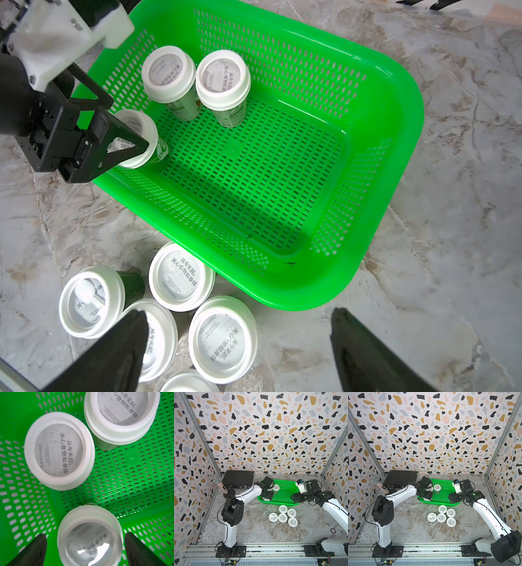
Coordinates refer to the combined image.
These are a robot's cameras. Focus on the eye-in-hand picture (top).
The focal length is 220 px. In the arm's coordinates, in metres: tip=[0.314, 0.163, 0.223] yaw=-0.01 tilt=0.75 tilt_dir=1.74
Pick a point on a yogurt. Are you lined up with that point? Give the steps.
Yogurt: pixel (181, 276)
Going straight down, the gripper lands at: (260, 289)
Offset right in the image ≈ -0.089 m
Offset up in the image ≈ 0.007 m
Image right, in the arm's axes = (cos(yaw), sin(yaw)) = (cos(-0.01), sin(-0.01)) = (1.000, -0.010)
Image up, in the arm's axes = (-sin(yaw), cos(yaw)) = (0.010, 1.000)
Move = offset right * image right + offset up * image up = -0.089 * (1.000, -0.010) + 0.007 * (0.010, 1.000) = (-0.089, 0.008) m
Target = tip + move = (0.314, 0.163) + (-0.089, 0.008) = (0.225, 0.171) m
Distance to move = sqrt((-0.089)^2 + 0.008^2) = 0.089 m
Lined up (within 0.02 m)? 0.089 >= 0.02, so no
